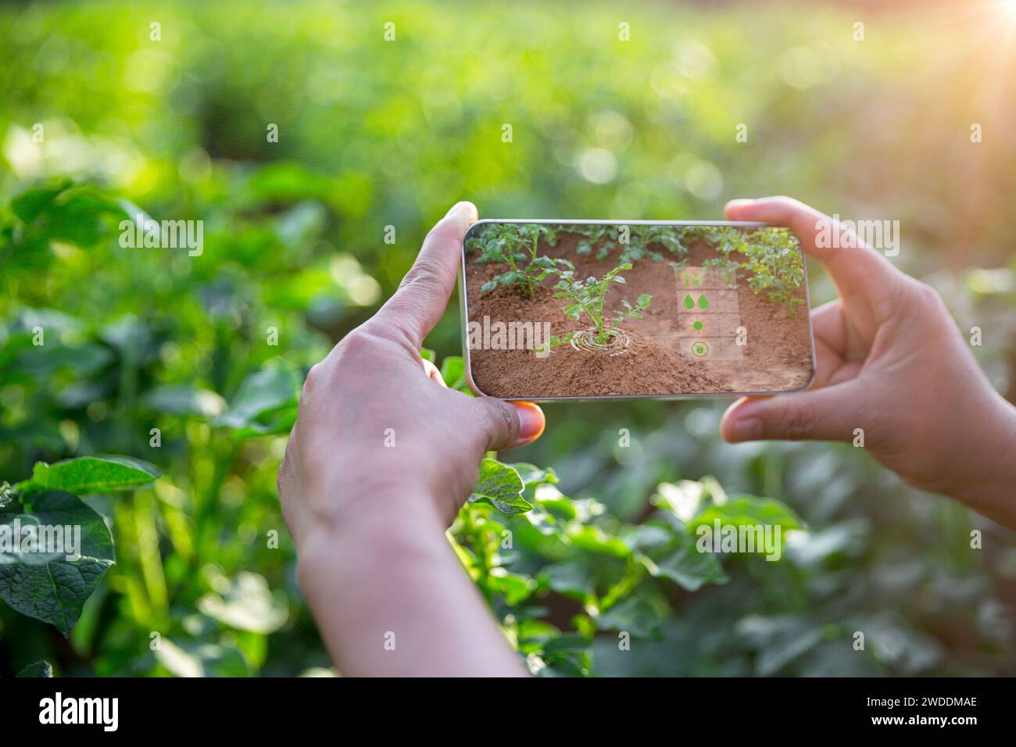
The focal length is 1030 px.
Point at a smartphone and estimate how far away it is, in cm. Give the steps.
Position in the image: (633, 310)
Edges: (463, 307), (806, 313)
Size in pixels = √((806 − 463)² + (313 − 307)²) = 343 px
Actual size ≈ 15.0 cm
Distance = focal length × actual size / size in pixels = 1030 × 15.0 / 343 = 45.0 cm
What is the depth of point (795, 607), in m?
0.661
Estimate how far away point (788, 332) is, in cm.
47.1
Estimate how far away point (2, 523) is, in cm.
39.1
